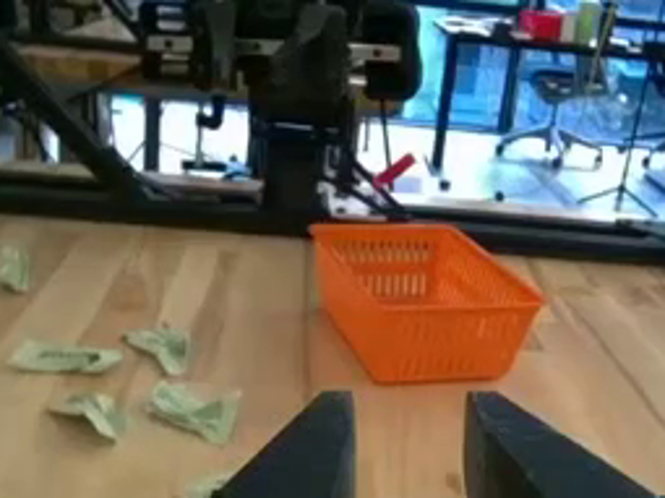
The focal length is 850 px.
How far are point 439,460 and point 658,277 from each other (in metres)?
0.403

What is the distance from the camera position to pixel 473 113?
4099 millimetres

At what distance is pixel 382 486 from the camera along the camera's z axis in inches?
16.01

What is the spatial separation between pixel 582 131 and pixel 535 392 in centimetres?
375.7

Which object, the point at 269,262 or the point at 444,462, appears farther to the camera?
the point at 269,262

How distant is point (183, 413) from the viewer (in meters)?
0.451

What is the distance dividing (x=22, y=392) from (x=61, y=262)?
205mm

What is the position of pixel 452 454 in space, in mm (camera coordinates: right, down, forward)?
(63, 108, 441)

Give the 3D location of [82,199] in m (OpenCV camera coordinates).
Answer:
(-0.218, -0.042, 0.752)

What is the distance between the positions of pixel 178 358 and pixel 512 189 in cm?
309.2

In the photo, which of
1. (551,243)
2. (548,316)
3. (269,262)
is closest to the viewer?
(548,316)

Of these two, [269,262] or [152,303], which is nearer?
[152,303]

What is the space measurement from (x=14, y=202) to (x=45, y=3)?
1.261 metres

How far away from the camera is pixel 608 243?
78.1 centimetres

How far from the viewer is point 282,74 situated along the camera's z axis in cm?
57.2

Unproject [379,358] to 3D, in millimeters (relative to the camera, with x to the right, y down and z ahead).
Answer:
(28, 64, 496)

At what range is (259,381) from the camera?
0.499 meters

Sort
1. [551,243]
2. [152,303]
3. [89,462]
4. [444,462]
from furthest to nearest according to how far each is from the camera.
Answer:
1. [551,243]
2. [152,303]
3. [444,462]
4. [89,462]

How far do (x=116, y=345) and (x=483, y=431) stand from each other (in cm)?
45.4

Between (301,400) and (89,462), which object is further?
(301,400)

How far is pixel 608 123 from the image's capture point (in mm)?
4040

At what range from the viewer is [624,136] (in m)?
4.045

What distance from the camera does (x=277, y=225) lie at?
757 millimetres
